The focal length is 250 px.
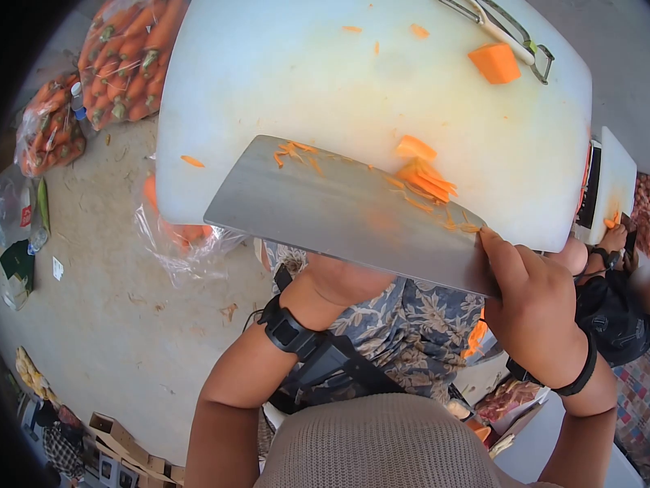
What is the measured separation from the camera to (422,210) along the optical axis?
162mm

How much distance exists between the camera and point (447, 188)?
0.600ft

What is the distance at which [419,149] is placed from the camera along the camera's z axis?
19.7 centimetres

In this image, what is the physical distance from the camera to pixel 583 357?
10.9 cm

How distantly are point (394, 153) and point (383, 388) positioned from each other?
280 mm

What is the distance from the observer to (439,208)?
173mm

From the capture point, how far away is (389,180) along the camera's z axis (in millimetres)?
171

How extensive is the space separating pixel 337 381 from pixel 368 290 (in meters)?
0.186

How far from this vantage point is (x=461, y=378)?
1.066 metres

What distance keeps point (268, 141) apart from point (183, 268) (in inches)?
14.37

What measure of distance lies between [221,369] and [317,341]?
0.392 ft

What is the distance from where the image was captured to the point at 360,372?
289 millimetres

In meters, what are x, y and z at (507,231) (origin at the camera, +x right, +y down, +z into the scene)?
(0.221, -0.019, 0.246)

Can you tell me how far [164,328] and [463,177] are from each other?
902 mm

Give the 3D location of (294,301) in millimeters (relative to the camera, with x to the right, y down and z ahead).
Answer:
(-30, 55, 238)

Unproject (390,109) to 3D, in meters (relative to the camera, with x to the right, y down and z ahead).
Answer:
(0.051, -0.115, 0.184)

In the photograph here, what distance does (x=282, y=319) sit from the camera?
232 mm

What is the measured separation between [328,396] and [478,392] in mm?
1457
